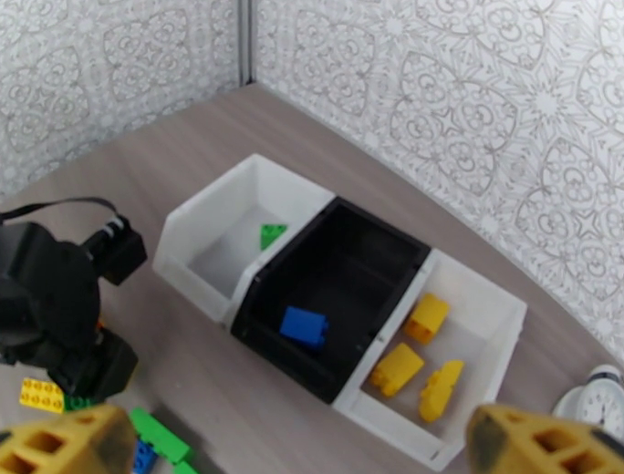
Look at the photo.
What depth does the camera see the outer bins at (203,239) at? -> 44.6 cm
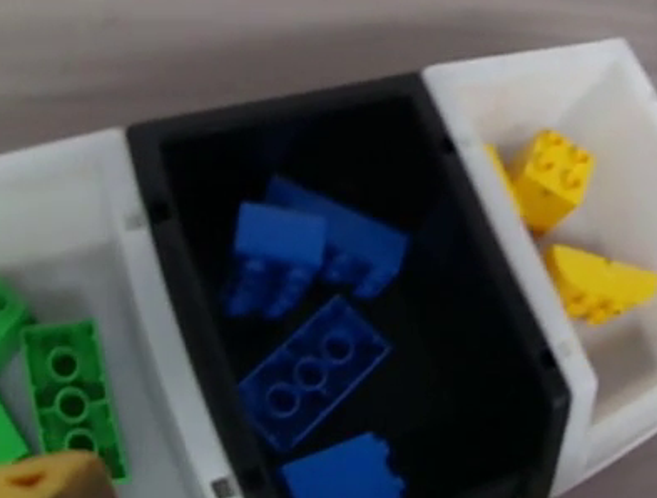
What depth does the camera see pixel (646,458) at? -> 31.9 cm
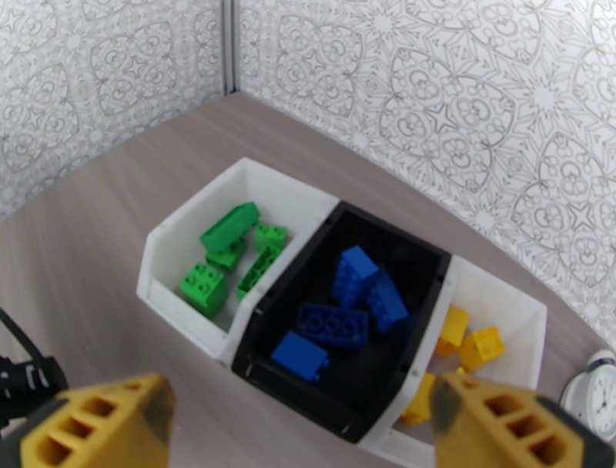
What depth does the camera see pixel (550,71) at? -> 24.3 cm
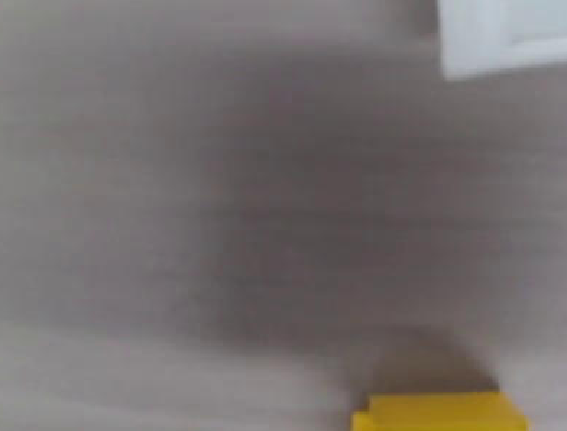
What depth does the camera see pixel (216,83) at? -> 17.6 cm
